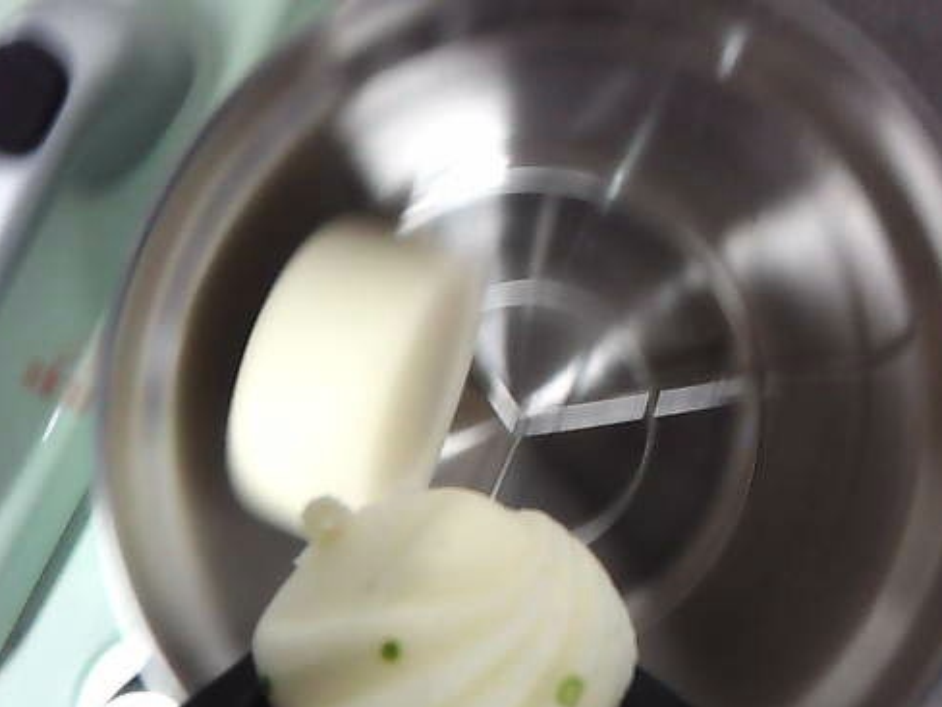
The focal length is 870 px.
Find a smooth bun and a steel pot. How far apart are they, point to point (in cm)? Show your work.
Smooth bun: at (350, 366), depth ≈ 15.7 cm
Steel pot: at (877, 254), depth ≈ 16.4 cm
Offset in the image plane ≈ 10.1 cm
Depth offset = 16.4 - 15.7 = 0.7 cm
Straight-line distance = √(offset in the image plane² + depth offset²) = √(10.1² + 0.7²) = 10.1 cm
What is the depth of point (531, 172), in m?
0.231
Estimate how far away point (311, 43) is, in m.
0.147
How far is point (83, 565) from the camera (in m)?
0.240
